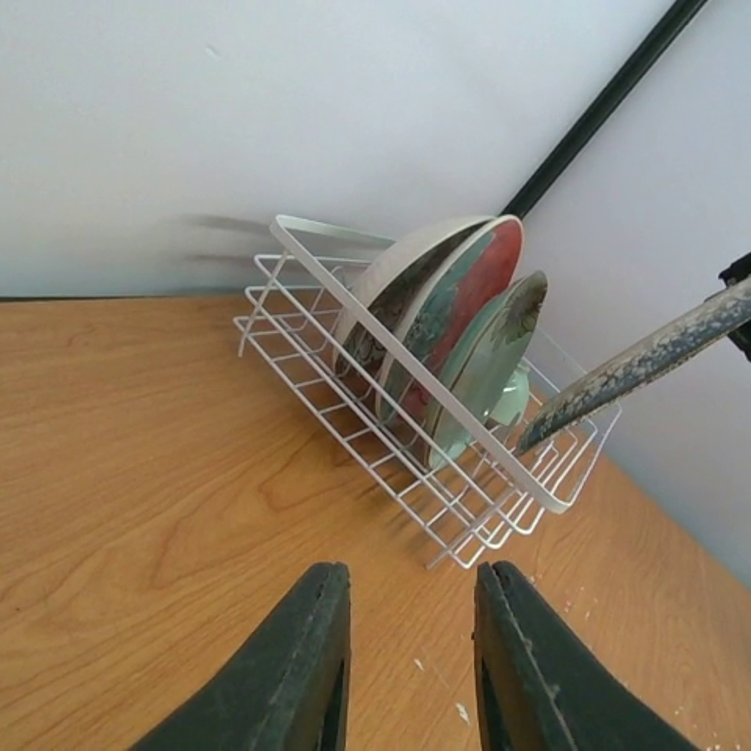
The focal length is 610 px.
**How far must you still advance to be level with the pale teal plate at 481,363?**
Estimated 0.380 meters.

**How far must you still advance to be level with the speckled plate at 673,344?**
Estimated 0.244 meters.

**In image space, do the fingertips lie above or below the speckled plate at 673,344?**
In the photo, the fingertips are below the speckled plate at 673,344.

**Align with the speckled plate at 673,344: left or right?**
Right.

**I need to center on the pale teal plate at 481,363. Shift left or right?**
From what I can see, right.

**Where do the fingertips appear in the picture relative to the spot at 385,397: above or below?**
The fingertips appear below the spot at 385,397 in the picture.

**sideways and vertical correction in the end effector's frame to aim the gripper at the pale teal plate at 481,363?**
You'd move 0.058 meters to the right and 0.124 meters down.

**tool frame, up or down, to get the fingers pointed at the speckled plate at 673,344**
To aim directly at the speckled plate at 673,344, the end effector must shift, in its own frame, down.

